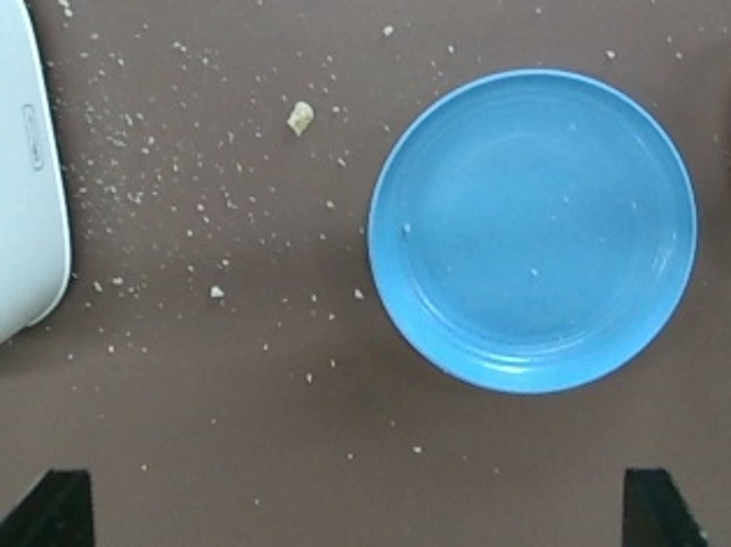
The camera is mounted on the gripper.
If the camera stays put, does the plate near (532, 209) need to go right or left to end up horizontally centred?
Left.
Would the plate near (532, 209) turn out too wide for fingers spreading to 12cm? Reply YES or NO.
YES.
